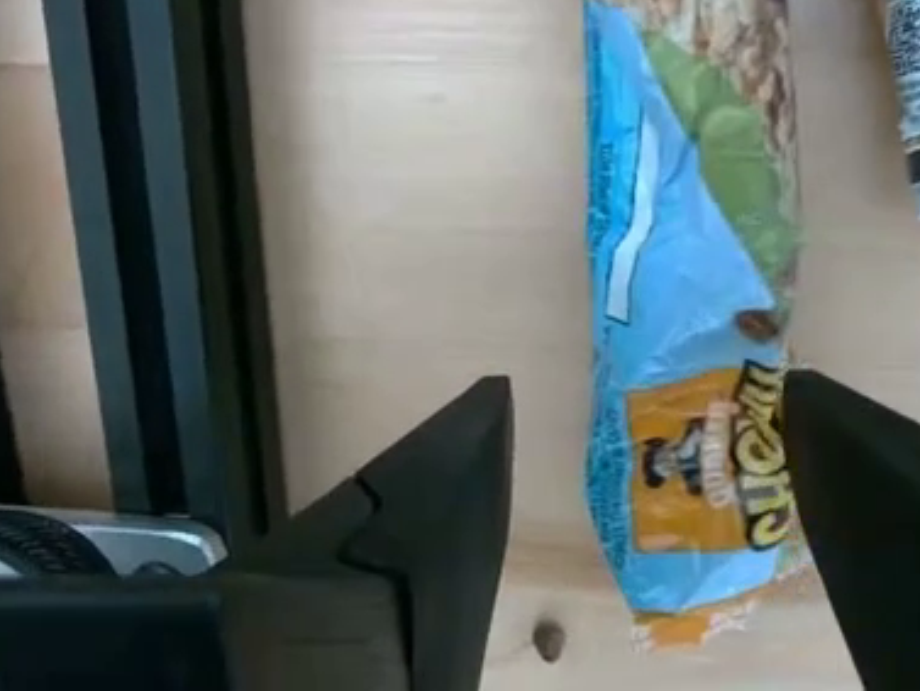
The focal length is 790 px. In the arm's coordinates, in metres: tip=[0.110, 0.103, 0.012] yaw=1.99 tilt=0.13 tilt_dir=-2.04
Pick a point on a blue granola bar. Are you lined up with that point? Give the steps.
Blue granola bar: pixel (691, 230)
Spot straight below the gripper: (643, 395)
Offset right in the picture ~ 0.006 m
Offset up in the picture ~ 0.024 m
Picture right, in the arm's axes = (cos(yaw), sin(yaw)) = (cos(1.99), sin(1.99)) = (-0.407, 0.913)
Picture up, in the arm's axes = (-sin(yaw), cos(yaw)) = (-0.913, -0.407)
Move = offset right * picture right + offset up * picture up = 0.006 * (-0.407, 0.913) + 0.024 * (-0.913, -0.407) = (-0.024, -0.004) m
Goal = tip + move = (0.110, 0.103) + (-0.024, -0.004) = (0.086, 0.099) m
Distance to move = sqrt((-0.024)**2 + (-0.004)**2) = 0.024 m
Lined up (within 0.02 m)? 0.024 >= 0.02, so no
